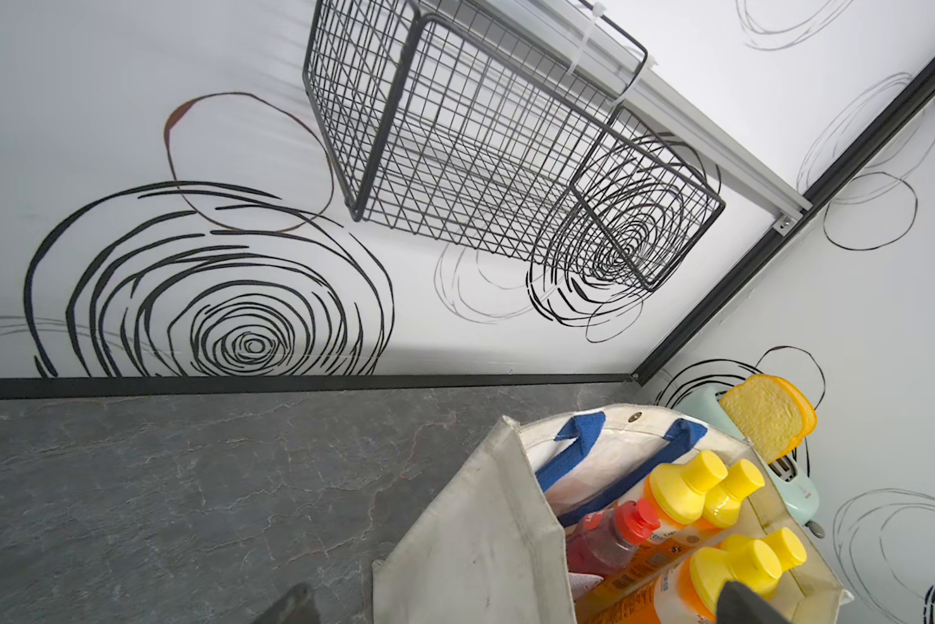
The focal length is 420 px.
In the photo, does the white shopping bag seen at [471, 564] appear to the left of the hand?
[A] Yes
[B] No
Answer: A
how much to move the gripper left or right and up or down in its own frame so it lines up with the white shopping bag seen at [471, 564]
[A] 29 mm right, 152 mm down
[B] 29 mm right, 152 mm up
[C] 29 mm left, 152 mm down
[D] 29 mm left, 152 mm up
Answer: C
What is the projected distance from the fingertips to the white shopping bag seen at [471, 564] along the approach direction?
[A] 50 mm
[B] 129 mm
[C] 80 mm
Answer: B
